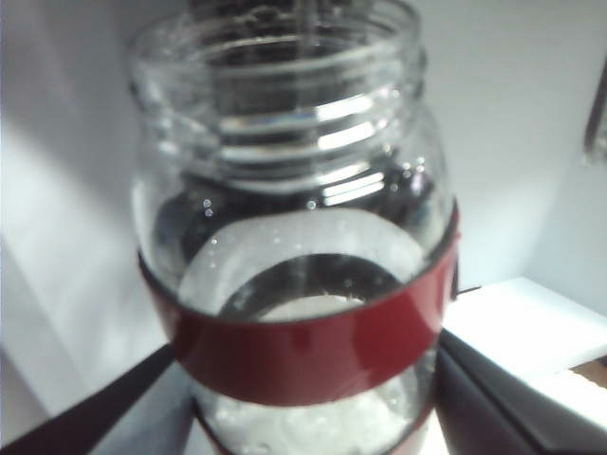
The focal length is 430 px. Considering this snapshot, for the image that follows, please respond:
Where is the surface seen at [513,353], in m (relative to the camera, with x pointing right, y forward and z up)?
(0.104, 0.223, -0.064)

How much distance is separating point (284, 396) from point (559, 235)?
21.2 centimetres

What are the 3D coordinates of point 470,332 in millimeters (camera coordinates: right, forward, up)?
(86, 232, -56)

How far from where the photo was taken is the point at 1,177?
0.132 m

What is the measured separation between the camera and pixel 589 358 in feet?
0.727

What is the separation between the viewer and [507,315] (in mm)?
237

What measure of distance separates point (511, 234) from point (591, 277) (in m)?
0.050

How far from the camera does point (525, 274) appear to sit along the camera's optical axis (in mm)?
245

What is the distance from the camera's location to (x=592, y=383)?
0.734 ft

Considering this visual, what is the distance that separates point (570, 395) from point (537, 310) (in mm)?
45

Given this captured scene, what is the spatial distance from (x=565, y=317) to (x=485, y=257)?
57 mm

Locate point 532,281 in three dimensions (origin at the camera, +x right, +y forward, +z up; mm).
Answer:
(129, 252, -31)

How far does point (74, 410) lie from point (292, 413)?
2.6 centimetres

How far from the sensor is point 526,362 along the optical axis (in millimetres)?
219

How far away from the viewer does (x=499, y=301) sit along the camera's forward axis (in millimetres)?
243

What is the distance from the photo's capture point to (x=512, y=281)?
0.250m

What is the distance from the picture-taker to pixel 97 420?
0.155ft

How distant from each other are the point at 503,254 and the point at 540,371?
0.061m
